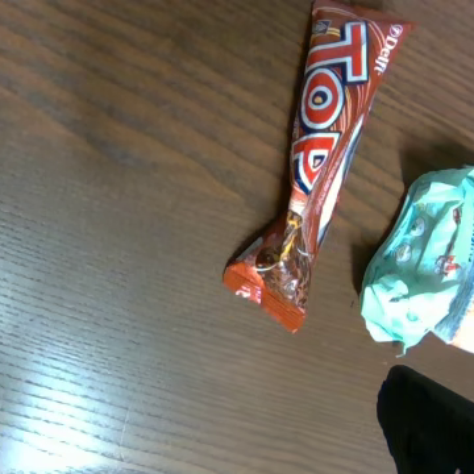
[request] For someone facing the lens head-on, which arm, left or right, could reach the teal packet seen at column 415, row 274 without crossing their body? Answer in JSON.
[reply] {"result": "left"}
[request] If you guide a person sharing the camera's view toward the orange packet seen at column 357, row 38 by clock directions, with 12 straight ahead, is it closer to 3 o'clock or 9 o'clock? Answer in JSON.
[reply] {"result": "3 o'clock"}
